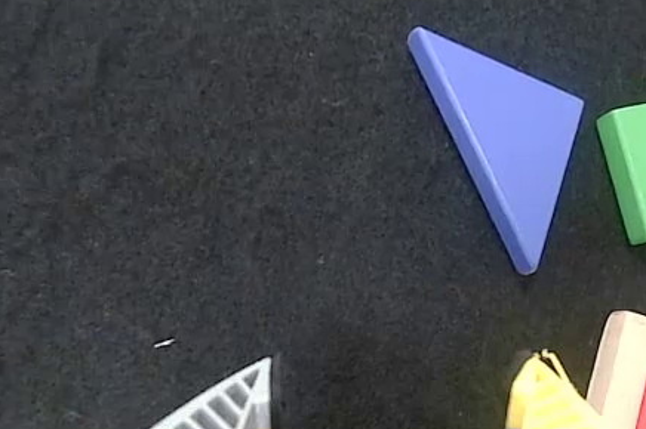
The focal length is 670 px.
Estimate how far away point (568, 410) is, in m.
0.122
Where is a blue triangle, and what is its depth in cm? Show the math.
Location: (505, 138)
Opposite edges: (461, 156), (580, 99)
Apparent size = √((580 − 461)² + (156 − 99)²) = 132 px
Real size ≈ 3.5 cm
Distance = focal length × real size / apparent size = 670 × 3.5 / 132 = 17.8 cm
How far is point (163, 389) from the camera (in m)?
0.148
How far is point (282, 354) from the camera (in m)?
0.154
